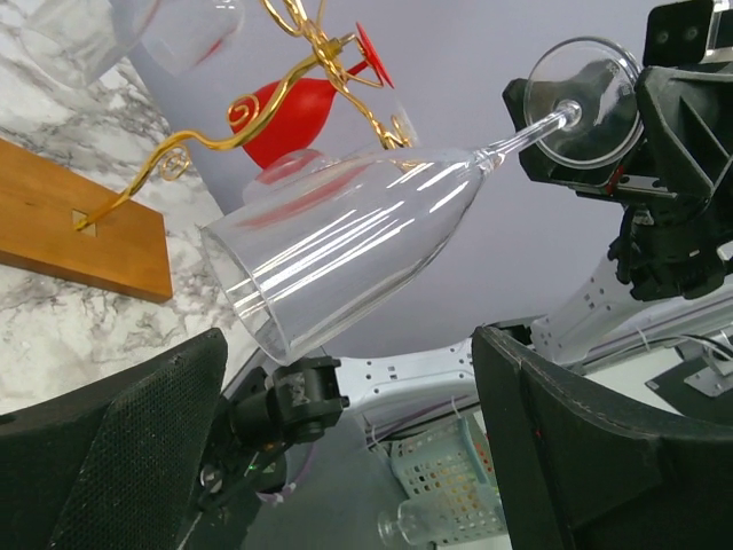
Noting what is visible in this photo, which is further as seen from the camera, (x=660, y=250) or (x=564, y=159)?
(x=660, y=250)

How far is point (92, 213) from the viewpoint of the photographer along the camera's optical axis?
45.2 cm

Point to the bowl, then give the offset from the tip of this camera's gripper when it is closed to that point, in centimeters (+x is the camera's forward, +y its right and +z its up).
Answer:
(344, 246), offset (0.7, -0.2, 3.0)

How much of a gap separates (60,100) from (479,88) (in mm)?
546

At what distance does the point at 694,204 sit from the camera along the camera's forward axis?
30.9cm

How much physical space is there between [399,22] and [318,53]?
1.202 feet

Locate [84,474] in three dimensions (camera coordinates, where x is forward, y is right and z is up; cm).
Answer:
(7.3, -4.7, -3.2)

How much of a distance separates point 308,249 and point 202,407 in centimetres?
5.9

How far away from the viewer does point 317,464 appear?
0.674 m

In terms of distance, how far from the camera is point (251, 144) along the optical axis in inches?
18.67

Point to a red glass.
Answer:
(292, 120)

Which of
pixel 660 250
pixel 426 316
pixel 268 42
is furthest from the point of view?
pixel 426 316

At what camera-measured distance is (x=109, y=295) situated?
0.468m

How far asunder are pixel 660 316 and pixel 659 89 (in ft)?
1.967

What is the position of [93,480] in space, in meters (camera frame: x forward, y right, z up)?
(0.076, -0.047, -0.034)

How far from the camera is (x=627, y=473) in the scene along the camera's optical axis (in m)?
0.063

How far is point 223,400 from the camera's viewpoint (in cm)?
54.9

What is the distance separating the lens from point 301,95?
18.33 inches

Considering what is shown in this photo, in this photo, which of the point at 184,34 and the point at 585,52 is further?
the point at 184,34
